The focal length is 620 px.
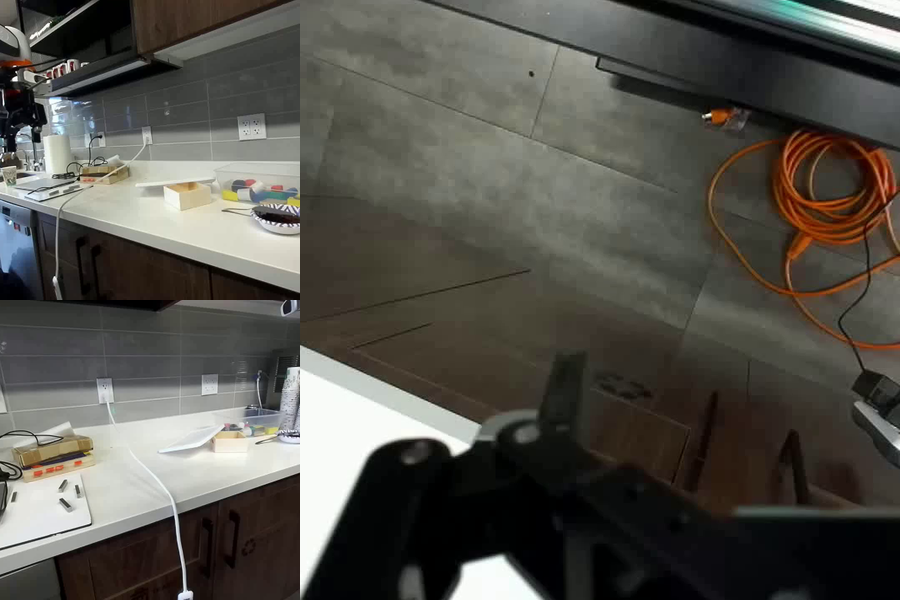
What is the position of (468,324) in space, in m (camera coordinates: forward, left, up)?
(0.809, 0.169, -0.031)

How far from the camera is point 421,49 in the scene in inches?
53.95

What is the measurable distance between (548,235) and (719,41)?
0.893 m

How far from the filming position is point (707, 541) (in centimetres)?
7.9

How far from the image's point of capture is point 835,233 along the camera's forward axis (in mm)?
1161

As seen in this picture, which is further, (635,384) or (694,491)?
(635,384)

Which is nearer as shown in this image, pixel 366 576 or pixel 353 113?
pixel 366 576

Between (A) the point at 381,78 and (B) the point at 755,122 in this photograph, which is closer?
(B) the point at 755,122

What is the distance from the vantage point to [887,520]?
93mm

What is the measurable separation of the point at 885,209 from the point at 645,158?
0.474 m

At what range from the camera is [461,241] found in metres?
1.314

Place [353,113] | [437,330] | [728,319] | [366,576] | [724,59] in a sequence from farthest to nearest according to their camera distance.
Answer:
[353,113] > [728,319] > [437,330] > [724,59] > [366,576]

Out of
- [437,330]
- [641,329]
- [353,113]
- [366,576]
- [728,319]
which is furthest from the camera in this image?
[353,113]

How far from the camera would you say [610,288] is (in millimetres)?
1305

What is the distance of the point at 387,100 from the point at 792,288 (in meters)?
0.971

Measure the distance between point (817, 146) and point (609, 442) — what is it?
0.803 metres

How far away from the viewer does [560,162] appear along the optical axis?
4.290ft

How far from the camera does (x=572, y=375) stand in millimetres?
142

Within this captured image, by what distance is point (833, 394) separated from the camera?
1175 mm

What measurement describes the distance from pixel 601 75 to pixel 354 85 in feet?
1.894

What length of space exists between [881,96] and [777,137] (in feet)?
2.542

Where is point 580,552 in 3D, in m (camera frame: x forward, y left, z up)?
(0.096, 0.003, -0.039)

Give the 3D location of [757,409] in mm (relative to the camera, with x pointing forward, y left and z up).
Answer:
(885, -228, -160)
